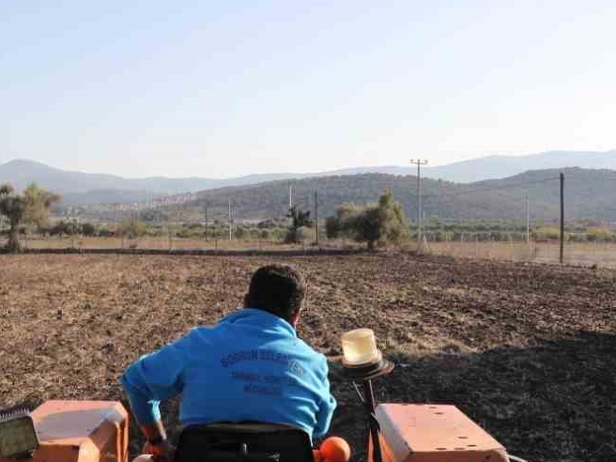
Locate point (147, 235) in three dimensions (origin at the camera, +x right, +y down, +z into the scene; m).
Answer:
(-13.32, 0.39, 72.87)

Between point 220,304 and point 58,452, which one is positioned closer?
point 58,452

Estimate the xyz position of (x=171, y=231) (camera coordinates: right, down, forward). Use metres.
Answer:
(-11.43, 0.09, 73.39)

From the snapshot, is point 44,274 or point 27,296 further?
point 44,274

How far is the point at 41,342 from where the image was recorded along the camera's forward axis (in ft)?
42.0

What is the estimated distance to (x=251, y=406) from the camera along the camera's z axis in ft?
8.12

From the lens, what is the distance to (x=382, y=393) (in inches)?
383

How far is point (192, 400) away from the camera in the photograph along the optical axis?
249 centimetres

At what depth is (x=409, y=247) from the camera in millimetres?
53422

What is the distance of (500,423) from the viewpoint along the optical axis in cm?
810

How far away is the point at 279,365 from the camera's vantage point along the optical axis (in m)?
2.55

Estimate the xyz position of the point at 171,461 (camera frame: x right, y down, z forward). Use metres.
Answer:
(-0.40, 0.68, 2.54)

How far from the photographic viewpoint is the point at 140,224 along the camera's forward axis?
6750cm

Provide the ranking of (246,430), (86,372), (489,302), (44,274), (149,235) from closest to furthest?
(246,430) → (86,372) → (489,302) → (44,274) → (149,235)

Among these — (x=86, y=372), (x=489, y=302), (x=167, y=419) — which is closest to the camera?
(x=167, y=419)

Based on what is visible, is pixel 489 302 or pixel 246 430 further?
pixel 489 302

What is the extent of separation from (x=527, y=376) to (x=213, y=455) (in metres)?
8.67

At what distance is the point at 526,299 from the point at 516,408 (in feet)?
38.9

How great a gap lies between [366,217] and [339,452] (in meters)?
51.4

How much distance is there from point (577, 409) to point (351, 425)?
231 cm

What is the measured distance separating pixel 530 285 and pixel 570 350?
12.2 metres

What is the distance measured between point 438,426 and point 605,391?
23.4 feet

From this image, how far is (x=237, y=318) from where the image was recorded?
107 inches
